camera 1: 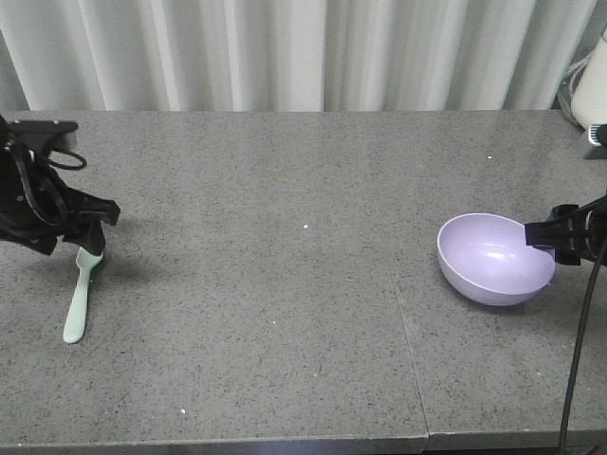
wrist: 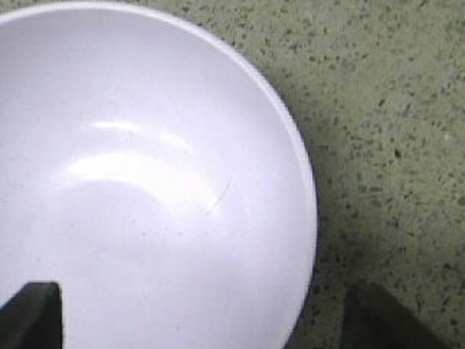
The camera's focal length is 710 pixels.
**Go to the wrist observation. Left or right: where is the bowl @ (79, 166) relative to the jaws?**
Left.

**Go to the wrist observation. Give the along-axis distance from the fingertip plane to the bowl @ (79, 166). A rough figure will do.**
Around 12 centimetres.

